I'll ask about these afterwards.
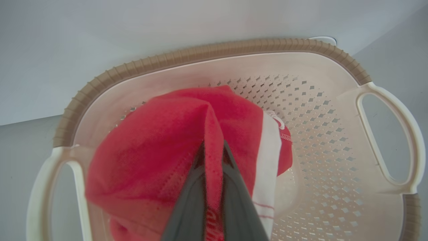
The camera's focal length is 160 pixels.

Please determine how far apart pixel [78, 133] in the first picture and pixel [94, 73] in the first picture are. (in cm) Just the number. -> 11.6
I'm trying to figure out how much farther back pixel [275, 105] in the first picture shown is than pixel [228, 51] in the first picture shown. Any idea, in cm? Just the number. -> 8.9
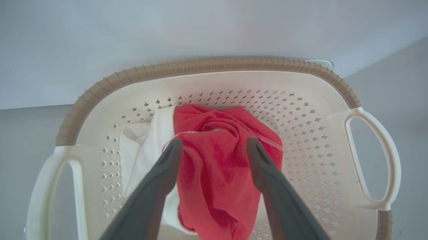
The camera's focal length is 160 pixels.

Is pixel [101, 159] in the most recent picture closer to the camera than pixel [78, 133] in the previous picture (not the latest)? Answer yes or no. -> No.
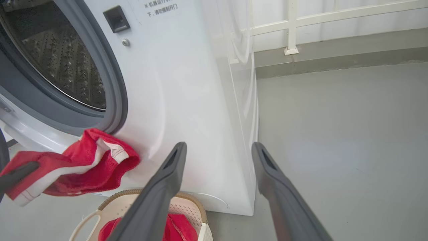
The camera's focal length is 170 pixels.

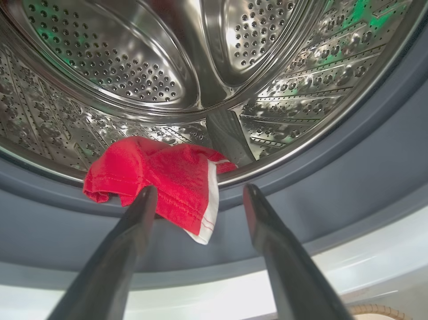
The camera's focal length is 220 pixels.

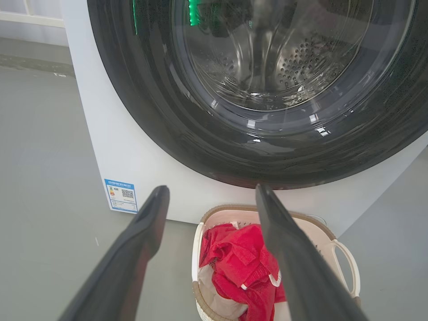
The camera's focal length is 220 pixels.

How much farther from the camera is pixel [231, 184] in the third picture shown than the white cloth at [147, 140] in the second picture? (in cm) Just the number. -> 11.0
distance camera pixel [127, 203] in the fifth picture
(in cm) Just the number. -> 51.5
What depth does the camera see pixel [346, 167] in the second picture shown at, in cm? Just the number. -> 20.4
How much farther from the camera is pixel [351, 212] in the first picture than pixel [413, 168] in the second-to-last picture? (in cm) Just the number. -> 3.0
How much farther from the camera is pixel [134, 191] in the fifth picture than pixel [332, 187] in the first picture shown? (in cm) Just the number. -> 27.8
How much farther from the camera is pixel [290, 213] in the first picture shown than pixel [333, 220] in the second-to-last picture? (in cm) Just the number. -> 6.4
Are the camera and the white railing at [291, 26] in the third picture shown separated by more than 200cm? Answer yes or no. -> No.
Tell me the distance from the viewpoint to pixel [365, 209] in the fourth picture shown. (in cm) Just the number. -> 16.3
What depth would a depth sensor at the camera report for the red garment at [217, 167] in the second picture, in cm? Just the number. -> 13.4
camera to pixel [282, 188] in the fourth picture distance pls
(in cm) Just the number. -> 21.3
